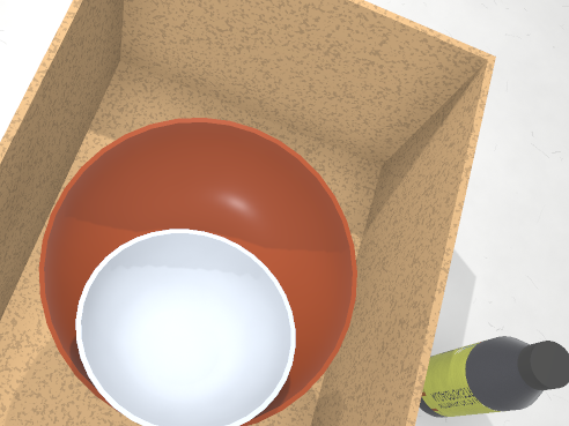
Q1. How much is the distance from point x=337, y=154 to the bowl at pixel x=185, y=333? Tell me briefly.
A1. About 9.7 in.

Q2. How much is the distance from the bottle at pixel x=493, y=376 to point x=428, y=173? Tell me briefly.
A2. About 5.7 in.

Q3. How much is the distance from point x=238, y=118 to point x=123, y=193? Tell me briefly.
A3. About 6.9 in.

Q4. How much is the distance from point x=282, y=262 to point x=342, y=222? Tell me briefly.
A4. About 2.5 in.

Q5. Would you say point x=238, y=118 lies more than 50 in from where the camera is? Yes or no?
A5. No.

